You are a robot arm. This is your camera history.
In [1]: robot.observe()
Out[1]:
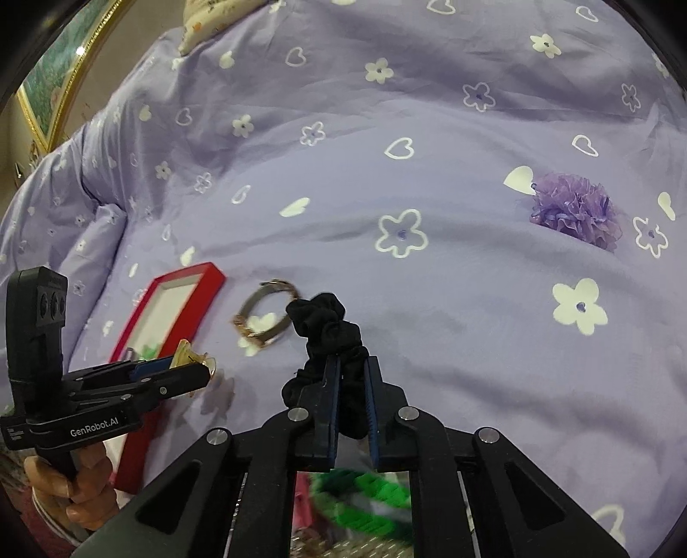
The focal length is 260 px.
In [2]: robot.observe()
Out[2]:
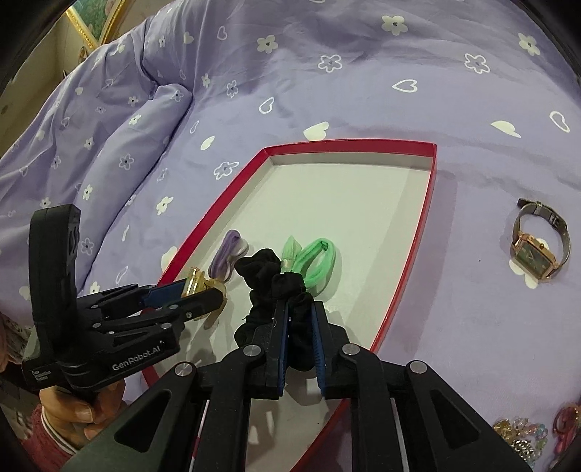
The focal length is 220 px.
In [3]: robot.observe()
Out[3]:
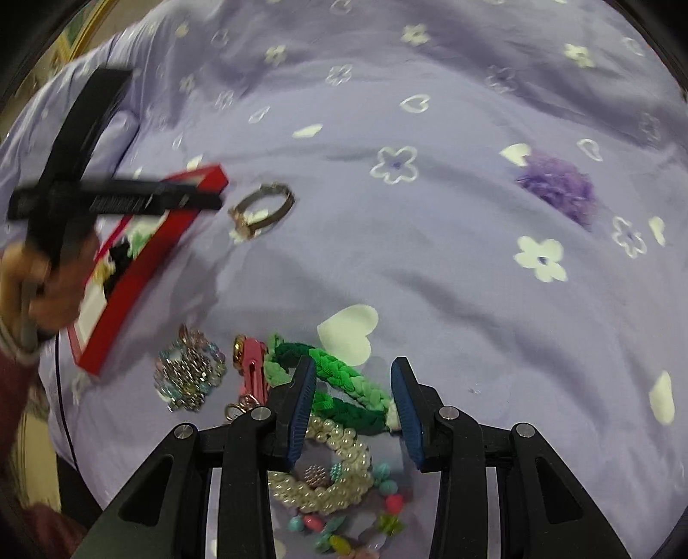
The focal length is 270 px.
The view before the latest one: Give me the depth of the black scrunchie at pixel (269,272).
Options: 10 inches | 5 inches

5 inches

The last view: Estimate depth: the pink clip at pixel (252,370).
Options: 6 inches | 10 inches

6 inches

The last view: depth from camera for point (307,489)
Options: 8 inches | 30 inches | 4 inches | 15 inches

4 inches

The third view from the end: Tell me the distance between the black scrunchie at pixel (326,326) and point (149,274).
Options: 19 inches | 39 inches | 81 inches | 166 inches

19 inches

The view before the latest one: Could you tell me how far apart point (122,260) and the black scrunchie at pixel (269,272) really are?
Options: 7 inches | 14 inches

14 inches

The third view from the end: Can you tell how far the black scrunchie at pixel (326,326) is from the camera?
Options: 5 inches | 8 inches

5 inches

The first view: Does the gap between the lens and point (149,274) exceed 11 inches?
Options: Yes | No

Yes

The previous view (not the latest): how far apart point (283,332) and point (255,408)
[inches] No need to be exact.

3 inches.

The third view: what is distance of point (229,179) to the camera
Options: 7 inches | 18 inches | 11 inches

11 inches

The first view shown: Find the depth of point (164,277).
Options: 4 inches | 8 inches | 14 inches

14 inches

